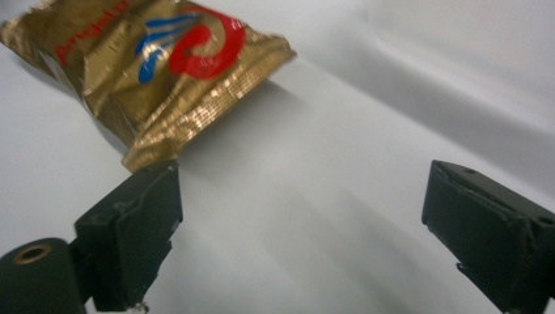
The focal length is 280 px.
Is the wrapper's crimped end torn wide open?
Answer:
No, the crimped end that's in view looks sealed.
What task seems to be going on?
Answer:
The gripper seems to be about to pick up, or to have just put down, a small wrapped packet.
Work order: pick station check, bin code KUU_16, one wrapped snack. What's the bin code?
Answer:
KUU_16
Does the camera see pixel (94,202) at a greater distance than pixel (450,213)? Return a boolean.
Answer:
True
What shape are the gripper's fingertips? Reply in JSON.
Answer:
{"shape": "blocky"}
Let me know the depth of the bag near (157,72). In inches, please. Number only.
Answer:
5.1
